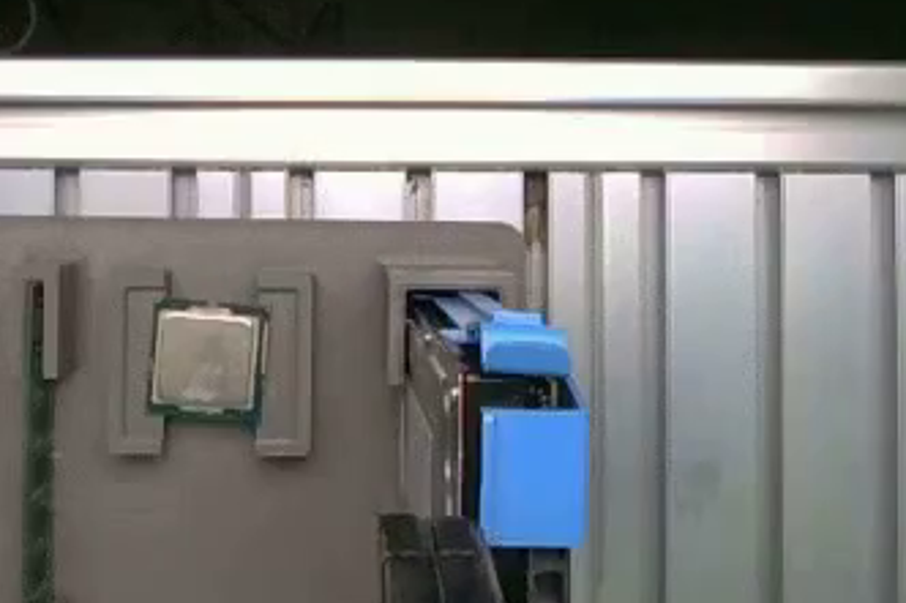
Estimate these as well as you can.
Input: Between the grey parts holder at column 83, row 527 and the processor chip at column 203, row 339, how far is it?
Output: Around 77 mm, point to point.
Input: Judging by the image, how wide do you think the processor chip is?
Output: I'd estimate 34 mm.
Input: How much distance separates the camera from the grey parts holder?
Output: Somewhere near 354 mm.
